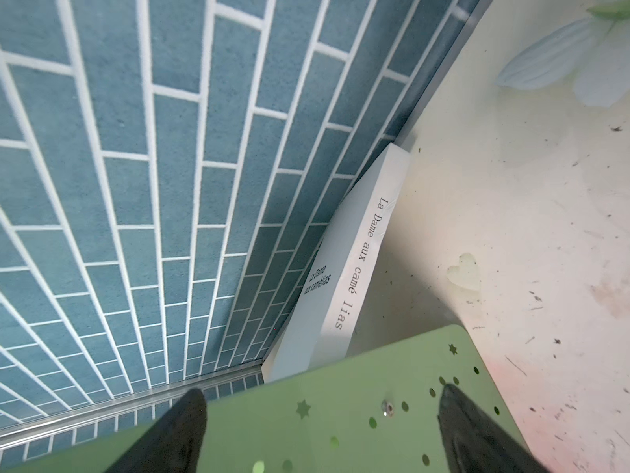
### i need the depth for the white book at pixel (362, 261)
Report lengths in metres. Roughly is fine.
0.23 m.

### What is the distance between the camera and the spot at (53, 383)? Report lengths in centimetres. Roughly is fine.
51 cm.

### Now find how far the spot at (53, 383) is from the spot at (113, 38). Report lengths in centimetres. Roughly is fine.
63 cm.

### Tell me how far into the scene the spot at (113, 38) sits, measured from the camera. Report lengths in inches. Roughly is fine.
7 in.

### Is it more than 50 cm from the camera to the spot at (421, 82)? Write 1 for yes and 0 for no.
0

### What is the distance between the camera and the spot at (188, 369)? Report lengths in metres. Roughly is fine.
0.71 m.

